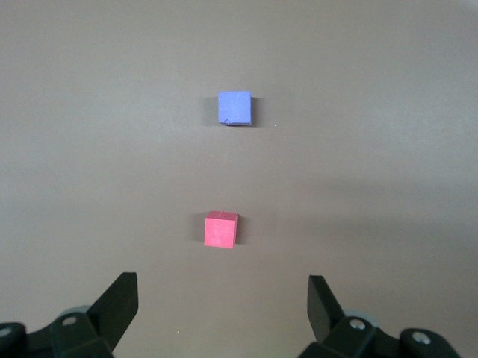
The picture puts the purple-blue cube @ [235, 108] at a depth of 0.55 meters.
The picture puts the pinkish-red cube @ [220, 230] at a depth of 0.59 meters.
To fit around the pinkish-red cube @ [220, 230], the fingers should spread 0.07 meters.
